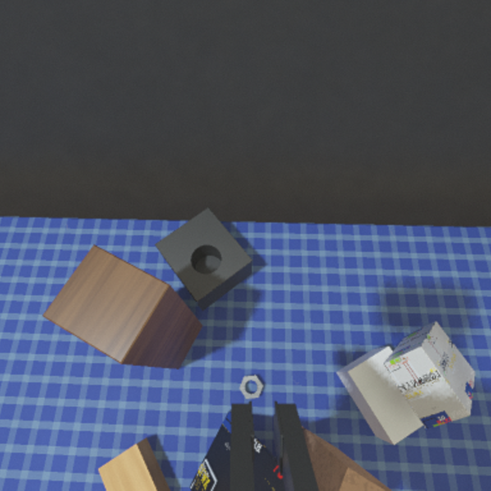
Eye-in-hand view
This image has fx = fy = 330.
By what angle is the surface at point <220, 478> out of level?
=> about 69°
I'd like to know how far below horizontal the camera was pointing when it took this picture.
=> about 69°
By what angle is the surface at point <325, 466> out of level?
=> about 90°
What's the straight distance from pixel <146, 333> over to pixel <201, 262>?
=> about 16.8 centimeters
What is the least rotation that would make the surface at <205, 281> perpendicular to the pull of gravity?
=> about 0°
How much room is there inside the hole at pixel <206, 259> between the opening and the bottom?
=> about 3.2 centimeters
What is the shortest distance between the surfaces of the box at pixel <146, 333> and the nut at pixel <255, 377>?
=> about 6.0 centimeters
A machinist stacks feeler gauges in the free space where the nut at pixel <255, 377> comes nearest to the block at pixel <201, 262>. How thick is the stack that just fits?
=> about 7.7 centimeters
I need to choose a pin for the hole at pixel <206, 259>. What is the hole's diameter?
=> about 3.0 centimeters
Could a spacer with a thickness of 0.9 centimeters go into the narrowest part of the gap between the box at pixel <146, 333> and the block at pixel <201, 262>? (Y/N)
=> Y
